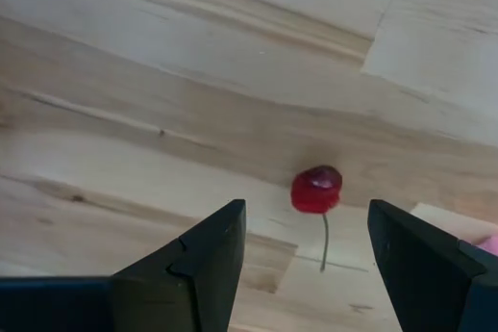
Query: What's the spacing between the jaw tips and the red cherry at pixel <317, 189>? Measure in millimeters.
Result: 12mm
